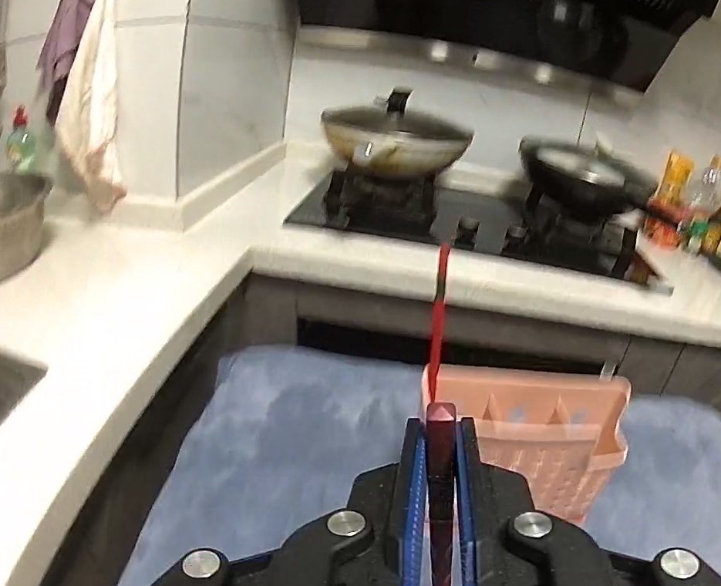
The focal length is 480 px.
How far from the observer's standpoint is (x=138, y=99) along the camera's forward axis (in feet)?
2.22

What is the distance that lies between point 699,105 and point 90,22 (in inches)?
56.97

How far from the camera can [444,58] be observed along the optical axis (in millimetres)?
1051

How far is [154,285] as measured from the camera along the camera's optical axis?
2.016ft

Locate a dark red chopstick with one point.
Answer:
[441, 502]

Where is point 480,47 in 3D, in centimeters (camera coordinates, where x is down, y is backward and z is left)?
(-58.9, -99.8, -26.3)

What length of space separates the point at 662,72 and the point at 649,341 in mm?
792

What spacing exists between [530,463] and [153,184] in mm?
711

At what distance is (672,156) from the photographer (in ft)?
3.50

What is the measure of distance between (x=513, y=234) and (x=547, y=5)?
55.1 cm

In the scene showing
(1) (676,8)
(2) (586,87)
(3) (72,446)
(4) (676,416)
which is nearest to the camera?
(3) (72,446)

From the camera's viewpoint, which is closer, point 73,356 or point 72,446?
point 72,446

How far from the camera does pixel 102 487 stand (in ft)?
1.31

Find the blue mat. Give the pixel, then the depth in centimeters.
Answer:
[285,463], 45.3 centimeters

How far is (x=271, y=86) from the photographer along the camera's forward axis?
3.508ft

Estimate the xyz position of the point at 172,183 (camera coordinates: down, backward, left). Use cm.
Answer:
(-18.1, -73.9, 32.0)

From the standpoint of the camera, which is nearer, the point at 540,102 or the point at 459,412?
the point at 459,412

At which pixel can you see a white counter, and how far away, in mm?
[146, 286], 612 mm

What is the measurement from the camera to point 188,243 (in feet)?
2.42

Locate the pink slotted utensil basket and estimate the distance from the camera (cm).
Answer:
[547,448], 32.7 cm

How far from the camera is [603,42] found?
0.89 metres
